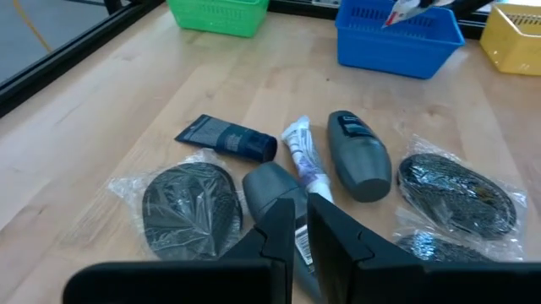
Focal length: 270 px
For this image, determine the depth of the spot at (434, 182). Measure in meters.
0.237

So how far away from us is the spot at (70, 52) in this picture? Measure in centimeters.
35.4

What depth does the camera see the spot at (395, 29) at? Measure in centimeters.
41.1

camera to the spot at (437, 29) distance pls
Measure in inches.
15.0

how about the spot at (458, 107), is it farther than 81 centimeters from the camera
no

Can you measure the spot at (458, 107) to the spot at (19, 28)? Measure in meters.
3.003

